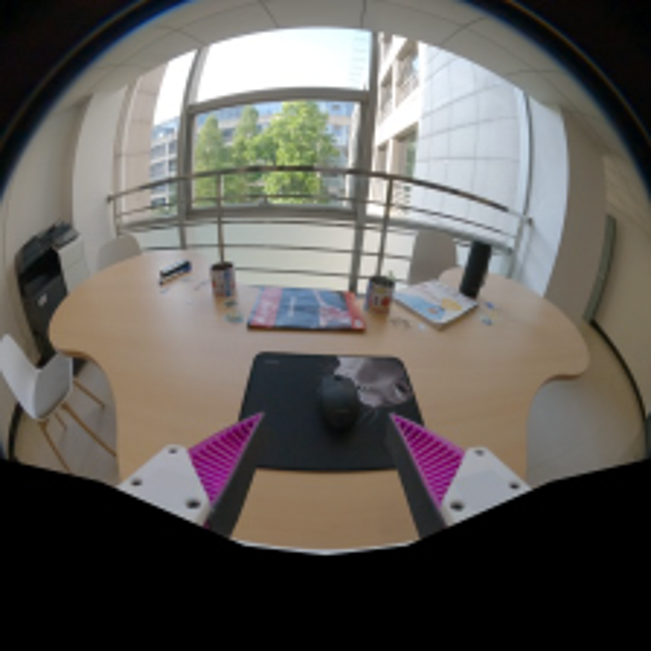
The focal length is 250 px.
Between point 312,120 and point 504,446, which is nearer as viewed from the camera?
point 504,446

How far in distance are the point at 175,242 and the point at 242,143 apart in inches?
41.85

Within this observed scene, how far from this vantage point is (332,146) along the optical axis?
61.51 inches

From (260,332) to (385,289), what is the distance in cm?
32.4

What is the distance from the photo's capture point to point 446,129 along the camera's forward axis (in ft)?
7.84

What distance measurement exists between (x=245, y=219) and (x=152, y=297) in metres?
1.39

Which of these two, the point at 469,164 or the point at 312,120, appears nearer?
the point at 312,120

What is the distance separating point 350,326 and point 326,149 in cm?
164.2

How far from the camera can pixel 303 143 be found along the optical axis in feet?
5.09

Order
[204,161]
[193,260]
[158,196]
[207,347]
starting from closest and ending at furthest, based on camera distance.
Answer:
[207,347] → [193,260] → [204,161] → [158,196]

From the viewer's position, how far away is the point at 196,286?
744 mm

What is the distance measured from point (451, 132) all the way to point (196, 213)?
338.9cm

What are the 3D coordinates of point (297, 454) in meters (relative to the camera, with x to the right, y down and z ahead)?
(-0.040, 0.185, 0.327)

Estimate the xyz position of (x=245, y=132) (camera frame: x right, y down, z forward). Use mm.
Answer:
(-631, -1510, 1484)

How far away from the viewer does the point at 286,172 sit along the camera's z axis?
1649mm

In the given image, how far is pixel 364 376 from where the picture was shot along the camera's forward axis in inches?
18.46

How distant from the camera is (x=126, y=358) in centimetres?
43.8

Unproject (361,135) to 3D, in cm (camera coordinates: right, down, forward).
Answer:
(26.6, -140.5, 148.1)

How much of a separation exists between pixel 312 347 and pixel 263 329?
0.13 metres

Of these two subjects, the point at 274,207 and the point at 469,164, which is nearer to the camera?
the point at 274,207

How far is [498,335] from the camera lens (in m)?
0.62

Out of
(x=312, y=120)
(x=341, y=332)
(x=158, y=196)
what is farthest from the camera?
(x=158, y=196)

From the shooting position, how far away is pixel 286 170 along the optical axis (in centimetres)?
159.5
